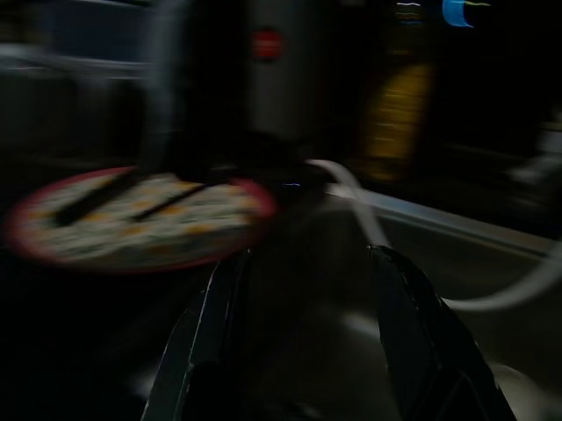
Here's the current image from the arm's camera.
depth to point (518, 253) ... 15.9 inches
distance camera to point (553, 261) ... 15.3 inches
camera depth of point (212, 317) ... 3.0 inches
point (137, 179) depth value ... 15.3 inches
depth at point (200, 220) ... 12.7 inches
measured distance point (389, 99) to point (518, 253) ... 9.7 inches
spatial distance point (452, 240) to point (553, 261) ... 4.1 inches
